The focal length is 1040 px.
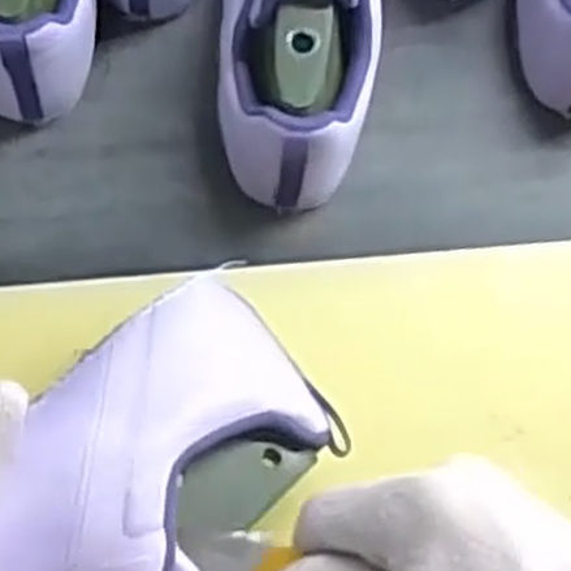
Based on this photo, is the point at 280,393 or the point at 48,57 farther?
the point at 48,57

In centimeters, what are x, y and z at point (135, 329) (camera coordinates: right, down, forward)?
(-5.6, 1.7, 38.8)

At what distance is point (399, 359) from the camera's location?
1.512ft

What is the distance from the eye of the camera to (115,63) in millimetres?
585

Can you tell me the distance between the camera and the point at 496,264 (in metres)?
0.484

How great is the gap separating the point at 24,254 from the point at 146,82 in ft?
0.410

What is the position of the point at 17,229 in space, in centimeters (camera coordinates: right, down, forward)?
(-14.0, -2.9, 53.5)

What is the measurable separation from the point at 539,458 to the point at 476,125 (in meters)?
0.203

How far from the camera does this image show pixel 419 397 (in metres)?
0.456

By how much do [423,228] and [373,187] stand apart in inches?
1.36

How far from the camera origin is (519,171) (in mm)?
572

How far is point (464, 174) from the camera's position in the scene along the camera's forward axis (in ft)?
1.866

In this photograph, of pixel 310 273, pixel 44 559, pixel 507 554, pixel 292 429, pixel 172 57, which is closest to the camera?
pixel 507 554

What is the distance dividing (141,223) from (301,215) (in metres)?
0.085

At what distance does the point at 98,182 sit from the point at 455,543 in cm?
30.6

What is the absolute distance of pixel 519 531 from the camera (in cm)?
33.1

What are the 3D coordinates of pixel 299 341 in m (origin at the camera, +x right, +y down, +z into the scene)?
(0.006, 0.024, 0.455)

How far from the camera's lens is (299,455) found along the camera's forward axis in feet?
1.343

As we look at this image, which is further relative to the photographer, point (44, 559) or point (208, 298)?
point (208, 298)

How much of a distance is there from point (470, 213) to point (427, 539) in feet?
0.894

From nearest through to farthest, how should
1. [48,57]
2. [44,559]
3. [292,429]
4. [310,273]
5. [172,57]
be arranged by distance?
[44,559], [292,429], [310,273], [48,57], [172,57]

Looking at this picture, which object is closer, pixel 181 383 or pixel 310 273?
pixel 181 383

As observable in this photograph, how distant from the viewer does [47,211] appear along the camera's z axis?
54.2 centimetres
